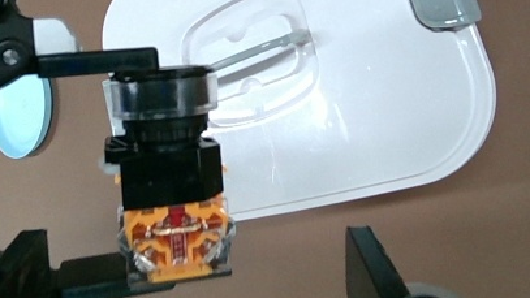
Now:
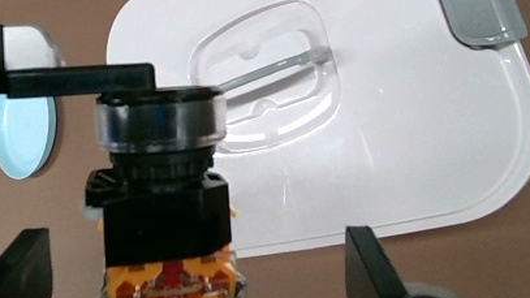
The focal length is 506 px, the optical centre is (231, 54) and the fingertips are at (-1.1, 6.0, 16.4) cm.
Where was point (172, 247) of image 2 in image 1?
[176, 194]
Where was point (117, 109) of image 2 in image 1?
[128, 85]
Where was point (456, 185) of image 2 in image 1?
[418, 151]
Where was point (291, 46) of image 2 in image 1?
[273, 29]
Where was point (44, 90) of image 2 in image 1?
[68, 71]
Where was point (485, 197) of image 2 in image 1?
[442, 161]
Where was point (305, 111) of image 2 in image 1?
[287, 88]
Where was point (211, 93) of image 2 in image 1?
[205, 70]
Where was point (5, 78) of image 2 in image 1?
[36, 62]
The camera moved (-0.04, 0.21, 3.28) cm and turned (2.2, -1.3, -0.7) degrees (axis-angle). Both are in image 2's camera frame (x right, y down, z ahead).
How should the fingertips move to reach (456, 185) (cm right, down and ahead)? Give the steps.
Same point in image 1: (418, 151)
Lens distortion: small
Corrected for the turn = (418, 151) rotated by (-2.2, 1.3, 0.7) degrees = (431, 175)
Parallax in x = 431 − 456 = -25 px
Pixels from centre = 431 − 231 = 200 px
Depth = (focal length × move right − pixels from centre × move ahead) ÷ parallax = (506 × (-0.04) − 200 × 3.28) ÷ (-25) = (-20.24 − 656) ÷ (-25) = -676.24 ÷ (-25) = 27.0 cm
Right of the camera = (x − centre x) × depth ÷ focal length = (456 − 231) × 27.0 ÷ 506 = 12.0 cm
Down from the camera = (y − centre y) × depth ÷ focal length = (185 − 54) × 27.0 ÷ 506 = 7.0 cm
Offset = (right, down, depth) − fingertips = (12.0, 7.0, 27.0) − (-1.1, 6.0, 16.4) = (13.1, 1.0, 10.6) cm
Between the fingers? no
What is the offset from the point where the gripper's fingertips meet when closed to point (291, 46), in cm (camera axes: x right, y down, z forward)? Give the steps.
Same point in image 1: (273, 29)
Lens distortion: small
Corrected for the turn = (273, 29) rotated by (-2.2, 1.3, 0.7) degrees = (285, 49)
Parallax in x = 285 − 291 = -6 px, too small to triangulate
Depth ≈ 34.8 cm
Right of the camera = (x − centre x) × depth ÷ focal length = (291 − 231) × 34.8 ÷ 506 = 4.1 cm
Down from the camera = (y − centre y) × depth ÷ focal length = (46 − 54) × 34.8 ÷ 506 = -0.6 cm
Offset = (right, down, depth) − fingertips = (4.1, -0.6, 34.8) − (-1.1, 6.0, 16.4) = (5.2, -6.6, 18.4) cm
Between the fingers? no
